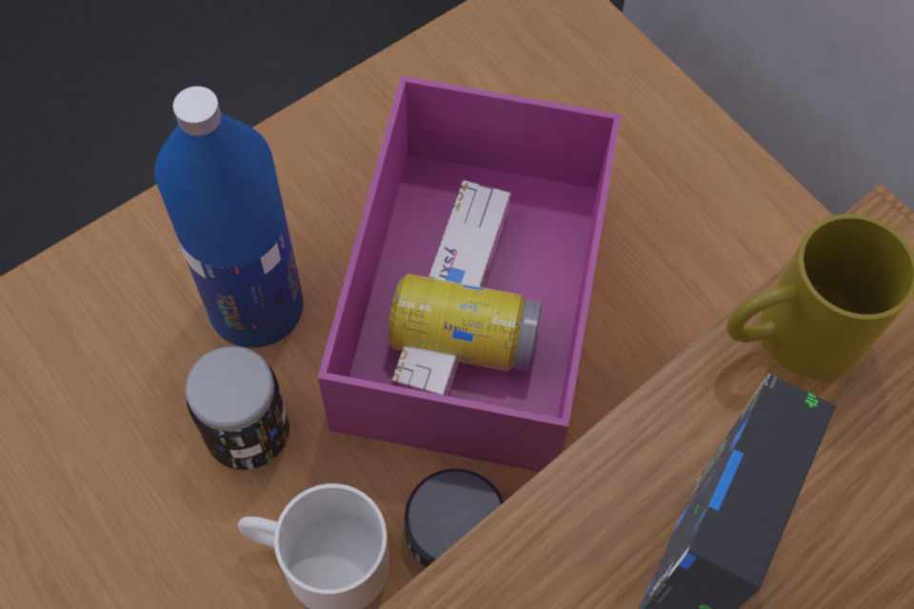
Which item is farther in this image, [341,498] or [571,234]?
[571,234]

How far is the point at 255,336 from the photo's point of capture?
3.427ft

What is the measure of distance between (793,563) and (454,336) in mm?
390

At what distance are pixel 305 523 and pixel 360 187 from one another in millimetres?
340

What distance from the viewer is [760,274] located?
3.643 ft

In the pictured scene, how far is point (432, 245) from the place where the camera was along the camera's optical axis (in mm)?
1114

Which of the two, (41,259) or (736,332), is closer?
(736,332)

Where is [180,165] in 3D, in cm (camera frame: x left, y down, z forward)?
(19.7, -9.9, 83.8)

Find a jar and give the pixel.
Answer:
(465,323)

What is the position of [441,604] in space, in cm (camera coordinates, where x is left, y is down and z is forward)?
(0.9, 17.5, 68.6)

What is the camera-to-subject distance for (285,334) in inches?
42.04

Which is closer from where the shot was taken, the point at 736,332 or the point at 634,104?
the point at 736,332

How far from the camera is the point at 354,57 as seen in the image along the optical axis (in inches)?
82.22

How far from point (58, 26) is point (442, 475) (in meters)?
1.472

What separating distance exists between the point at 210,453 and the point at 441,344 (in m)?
0.218

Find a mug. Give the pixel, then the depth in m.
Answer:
[327,546], 0.983 m

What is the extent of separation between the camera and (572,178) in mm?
1138

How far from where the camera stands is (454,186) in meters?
1.143

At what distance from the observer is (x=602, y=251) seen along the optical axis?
111.8cm
